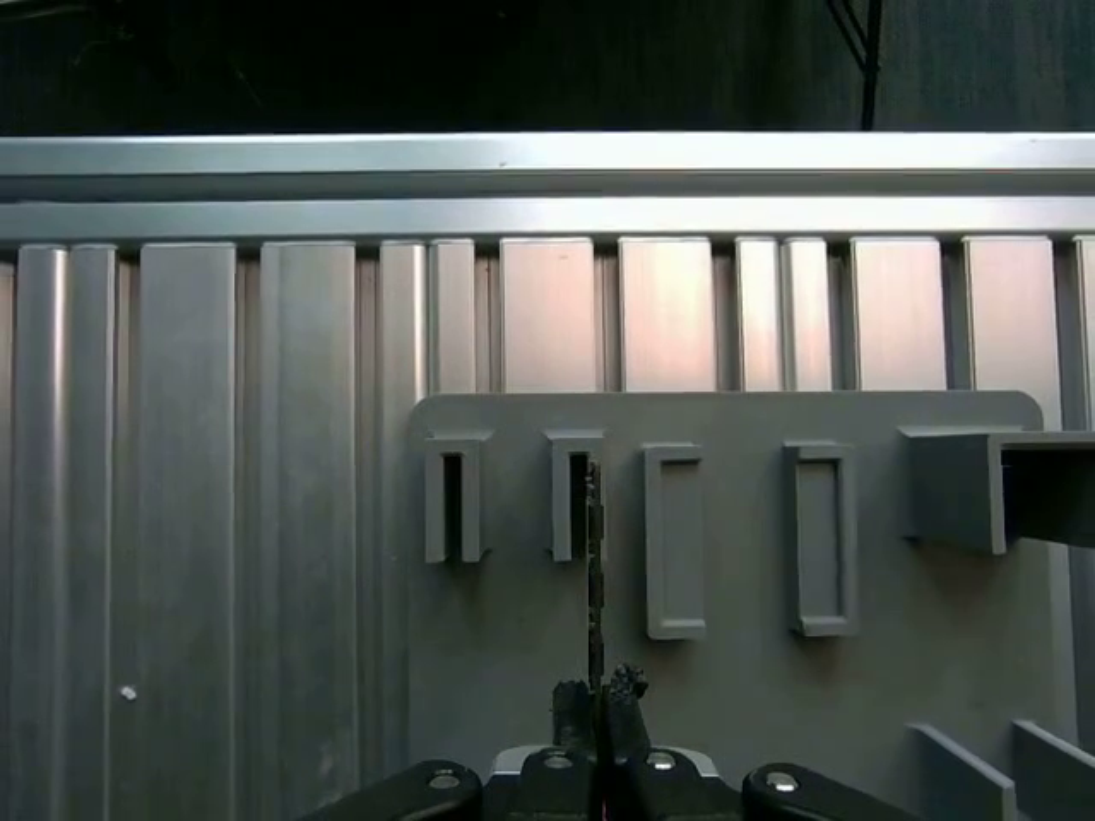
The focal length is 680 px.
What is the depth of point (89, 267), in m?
0.22
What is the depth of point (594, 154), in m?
0.23
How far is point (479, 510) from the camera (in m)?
0.20
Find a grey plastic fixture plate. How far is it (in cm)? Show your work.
Location: (941, 642)
Endpoints: (406, 599), (1049, 599)
Size in the image = 1049 - 406 = 643 px
True size: about 20.9 cm
Depth = focal length * true size / size in the image = 680 * 20.9 / 643 = 22.1 cm
